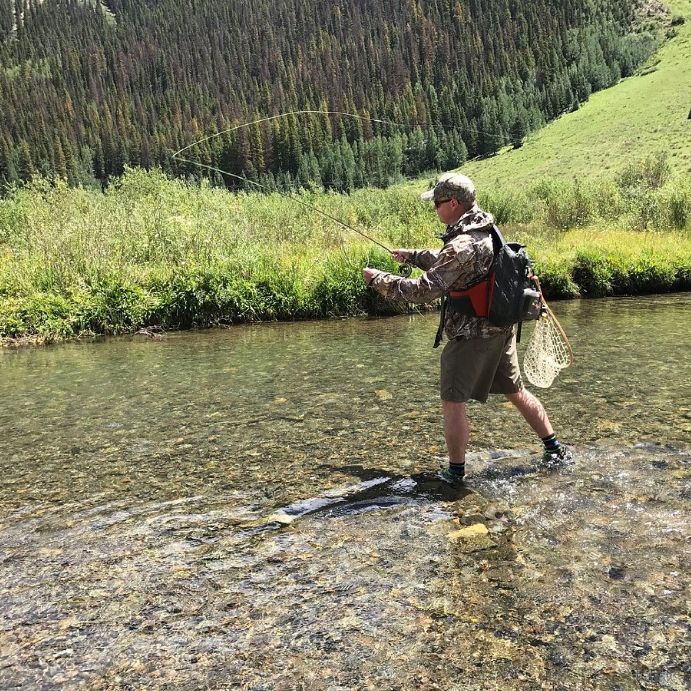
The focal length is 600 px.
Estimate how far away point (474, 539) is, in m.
4.051
